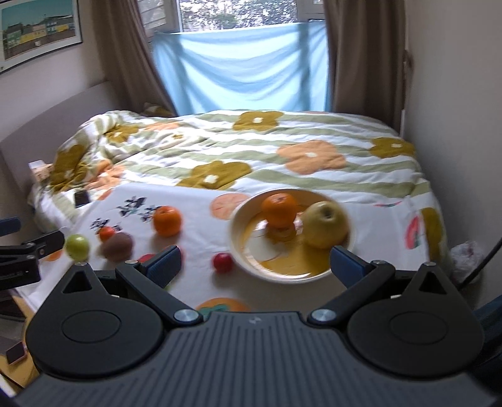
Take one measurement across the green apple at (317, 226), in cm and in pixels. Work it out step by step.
Actual size: about 6.8 cm
Endpoints: (302, 230), (347, 219)
Size in pixels = sqrt((347 - 302)^2 + (230 - 219)^2) = 46 px
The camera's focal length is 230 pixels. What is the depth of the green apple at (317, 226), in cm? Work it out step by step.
Depth = focal length * actual size / size in pixels = 230 * 6.8 / 46 = 34.0 cm
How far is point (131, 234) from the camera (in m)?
0.415
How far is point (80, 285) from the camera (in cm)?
6.8
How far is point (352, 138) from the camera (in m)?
1.031
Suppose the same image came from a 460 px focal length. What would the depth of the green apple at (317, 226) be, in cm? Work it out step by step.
Depth = focal length * actual size / size in pixels = 460 * 6.8 / 46 = 68.0 cm
